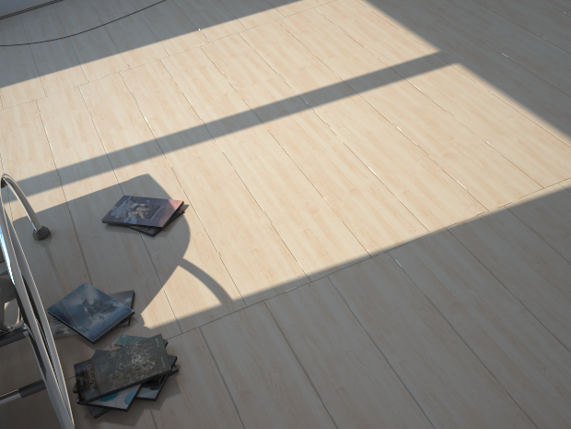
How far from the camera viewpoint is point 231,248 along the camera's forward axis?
10.6ft

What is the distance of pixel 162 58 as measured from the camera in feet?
16.0

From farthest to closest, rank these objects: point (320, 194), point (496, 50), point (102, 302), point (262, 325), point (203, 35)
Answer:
1. point (203, 35)
2. point (496, 50)
3. point (320, 194)
4. point (102, 302)
5. point (262, 325)

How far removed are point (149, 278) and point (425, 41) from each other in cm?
214

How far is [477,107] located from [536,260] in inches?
44.3

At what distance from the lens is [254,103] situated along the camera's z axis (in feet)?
13.8

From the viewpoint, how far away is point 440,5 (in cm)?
477

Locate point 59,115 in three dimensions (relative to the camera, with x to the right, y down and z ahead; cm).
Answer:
(-123, -54, 451)

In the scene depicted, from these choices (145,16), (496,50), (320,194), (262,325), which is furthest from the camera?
(145,16)

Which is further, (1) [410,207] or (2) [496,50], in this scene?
(2) [496,50]

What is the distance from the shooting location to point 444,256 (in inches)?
117

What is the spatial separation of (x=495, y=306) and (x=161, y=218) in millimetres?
1465

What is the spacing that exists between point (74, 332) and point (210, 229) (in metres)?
0.71

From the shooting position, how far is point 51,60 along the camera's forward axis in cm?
519

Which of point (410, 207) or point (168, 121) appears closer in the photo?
point (410, 207)

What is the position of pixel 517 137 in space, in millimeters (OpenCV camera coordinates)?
(991, -327, 3498)

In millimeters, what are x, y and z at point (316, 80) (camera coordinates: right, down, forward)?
(161, -694, 4285)

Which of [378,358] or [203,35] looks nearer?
[378,358]

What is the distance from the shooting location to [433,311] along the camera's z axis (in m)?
2.74

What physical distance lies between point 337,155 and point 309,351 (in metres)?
1.21

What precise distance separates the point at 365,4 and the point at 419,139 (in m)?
1.65

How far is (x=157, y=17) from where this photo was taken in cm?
544

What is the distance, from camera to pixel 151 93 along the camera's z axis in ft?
14.9
